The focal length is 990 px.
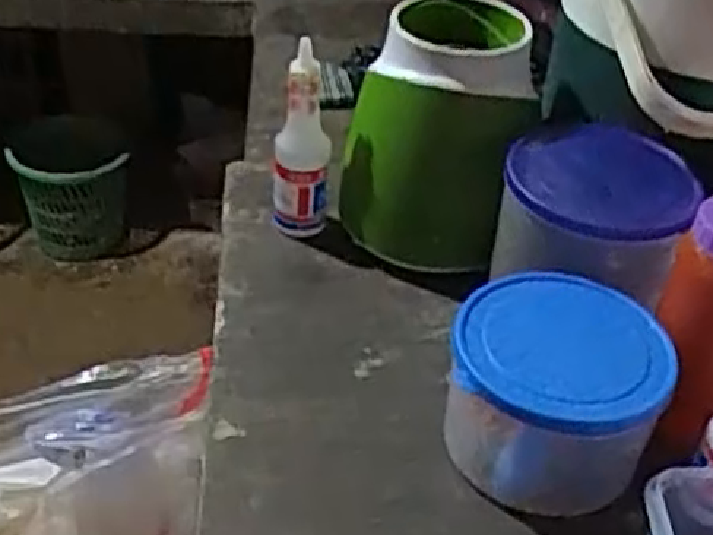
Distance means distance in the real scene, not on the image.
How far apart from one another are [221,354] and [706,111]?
0.40 m

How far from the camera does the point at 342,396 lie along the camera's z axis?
2.351 ft

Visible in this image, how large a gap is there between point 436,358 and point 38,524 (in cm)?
49.4

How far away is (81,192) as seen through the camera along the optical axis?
214.6 centimetres

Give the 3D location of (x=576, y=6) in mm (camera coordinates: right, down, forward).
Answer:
(170, -201, 767)

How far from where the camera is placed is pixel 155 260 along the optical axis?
7.624ft

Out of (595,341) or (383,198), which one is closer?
(595,341)

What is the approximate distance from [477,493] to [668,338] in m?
0.16

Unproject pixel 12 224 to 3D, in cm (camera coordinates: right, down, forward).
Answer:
(-78.2, -9.8, 224.1)

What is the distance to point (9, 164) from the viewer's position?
2133 millimetres

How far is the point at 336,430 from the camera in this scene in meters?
0.69

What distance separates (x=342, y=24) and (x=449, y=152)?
92.9 centimetres

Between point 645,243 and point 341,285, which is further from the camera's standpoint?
point 341,285

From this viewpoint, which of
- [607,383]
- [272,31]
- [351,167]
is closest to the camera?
[607,383]

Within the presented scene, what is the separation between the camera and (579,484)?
65.3 centimetres

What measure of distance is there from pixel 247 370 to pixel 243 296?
0.292ft

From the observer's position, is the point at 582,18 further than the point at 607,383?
Yes

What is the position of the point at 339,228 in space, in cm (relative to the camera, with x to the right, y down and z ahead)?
(-1.5, -3.4, 86.9)

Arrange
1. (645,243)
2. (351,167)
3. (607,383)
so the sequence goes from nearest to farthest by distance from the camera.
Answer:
(607,383) < (645,243) < (351,167)

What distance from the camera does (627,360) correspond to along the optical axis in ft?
2.02

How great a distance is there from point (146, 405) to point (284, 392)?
0.35 m

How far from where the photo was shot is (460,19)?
79.1 cm

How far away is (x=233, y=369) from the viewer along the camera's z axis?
730 mm
